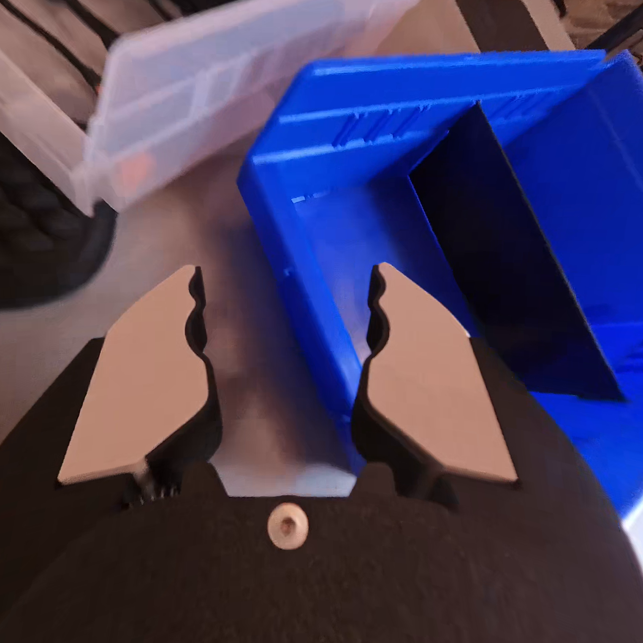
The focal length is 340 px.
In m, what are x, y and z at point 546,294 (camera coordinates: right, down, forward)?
(0.139, -0.020, 0.228)

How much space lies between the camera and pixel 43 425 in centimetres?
6.5

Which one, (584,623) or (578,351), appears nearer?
(584,623)

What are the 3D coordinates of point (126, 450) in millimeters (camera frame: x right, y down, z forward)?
(-37, 24, 63)

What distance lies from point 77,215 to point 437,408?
0.580 ft

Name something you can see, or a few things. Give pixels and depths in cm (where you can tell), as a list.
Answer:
- black divider (505, 268): 24.2 cm
- glossy blue bin (321, 277)

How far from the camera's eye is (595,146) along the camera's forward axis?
0.283m

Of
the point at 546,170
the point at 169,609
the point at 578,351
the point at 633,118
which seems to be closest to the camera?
the point at 169,609

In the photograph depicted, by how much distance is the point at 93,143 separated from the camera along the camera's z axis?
94mm

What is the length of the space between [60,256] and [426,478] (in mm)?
173

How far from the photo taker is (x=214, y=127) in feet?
0.499

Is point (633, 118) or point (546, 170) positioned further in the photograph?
point (546, 170)

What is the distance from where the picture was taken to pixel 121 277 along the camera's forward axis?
6.84 inches

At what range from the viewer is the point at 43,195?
0.475ft

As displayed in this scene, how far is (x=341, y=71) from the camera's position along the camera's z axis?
13.2 cm

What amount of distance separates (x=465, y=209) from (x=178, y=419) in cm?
24.3

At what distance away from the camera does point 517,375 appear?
10.63 inches

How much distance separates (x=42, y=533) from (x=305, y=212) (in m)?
0.209
